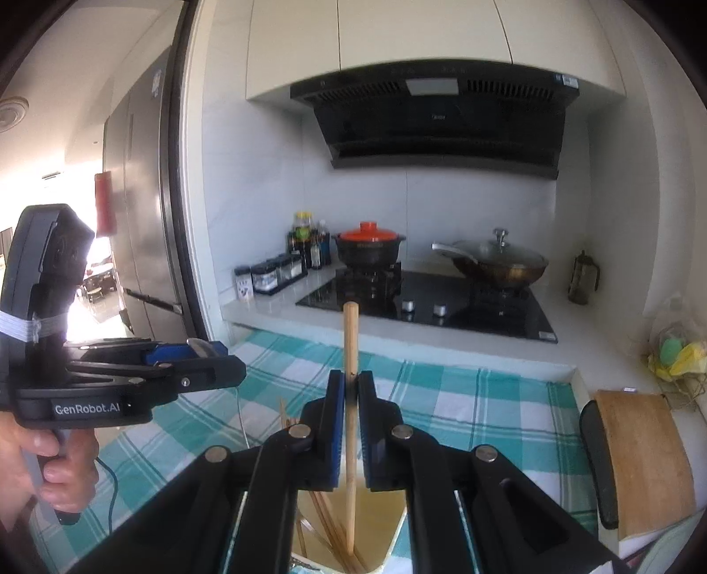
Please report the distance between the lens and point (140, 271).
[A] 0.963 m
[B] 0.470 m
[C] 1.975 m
A
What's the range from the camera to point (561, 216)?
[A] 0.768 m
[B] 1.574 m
A
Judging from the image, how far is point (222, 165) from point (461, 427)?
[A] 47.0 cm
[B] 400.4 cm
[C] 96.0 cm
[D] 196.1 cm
C
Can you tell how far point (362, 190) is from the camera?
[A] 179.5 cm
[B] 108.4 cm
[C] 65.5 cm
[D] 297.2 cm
B
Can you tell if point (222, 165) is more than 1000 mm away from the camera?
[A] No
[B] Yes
A
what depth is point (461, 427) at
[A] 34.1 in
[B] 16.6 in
B
